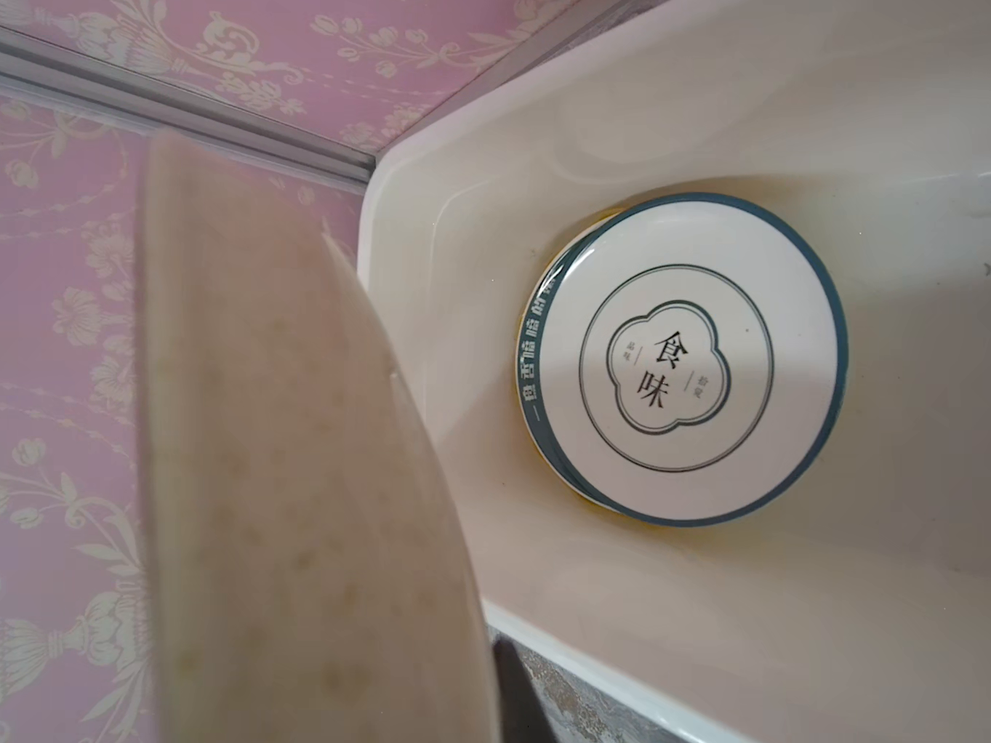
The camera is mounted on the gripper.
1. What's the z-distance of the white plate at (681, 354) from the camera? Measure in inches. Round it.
About 11 inches
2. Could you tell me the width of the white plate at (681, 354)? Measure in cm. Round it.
About 19 centimeters
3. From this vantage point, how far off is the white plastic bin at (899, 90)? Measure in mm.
About 177 millimeters
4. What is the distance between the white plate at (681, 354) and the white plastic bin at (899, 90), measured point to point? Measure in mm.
About 143 millimeters
